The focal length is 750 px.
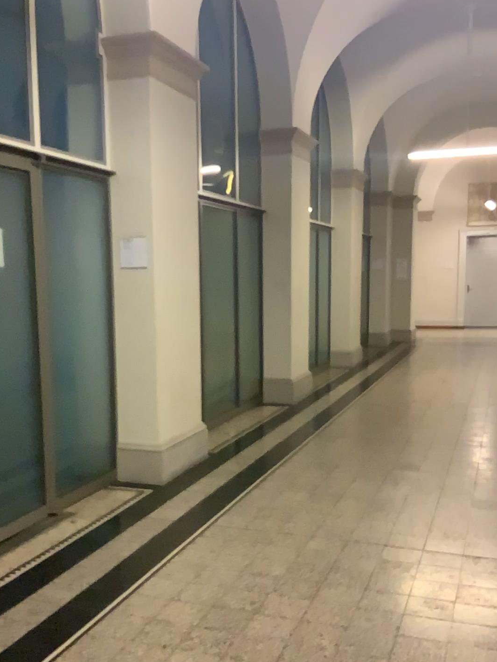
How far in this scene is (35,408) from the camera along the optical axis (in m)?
4.49

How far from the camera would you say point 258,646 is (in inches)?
114

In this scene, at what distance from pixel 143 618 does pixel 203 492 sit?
5.96 ft

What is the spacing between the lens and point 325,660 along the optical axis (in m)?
2.80

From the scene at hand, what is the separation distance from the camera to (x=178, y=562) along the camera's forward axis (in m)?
3.75

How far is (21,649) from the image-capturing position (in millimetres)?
2854

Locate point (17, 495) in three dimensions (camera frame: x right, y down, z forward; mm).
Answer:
(-1355, 969, 4306)

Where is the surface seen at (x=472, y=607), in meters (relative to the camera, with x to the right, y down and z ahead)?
(0.98, 1.21, 3.25)

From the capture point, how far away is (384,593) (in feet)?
11.1

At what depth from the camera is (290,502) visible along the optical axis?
474 centimetres

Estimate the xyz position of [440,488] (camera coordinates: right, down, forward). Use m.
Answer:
(1.27, 1.04, 4.94)

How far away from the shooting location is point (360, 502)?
185 inches

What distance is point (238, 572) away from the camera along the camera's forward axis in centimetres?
363

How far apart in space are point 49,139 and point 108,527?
2511 millimetres
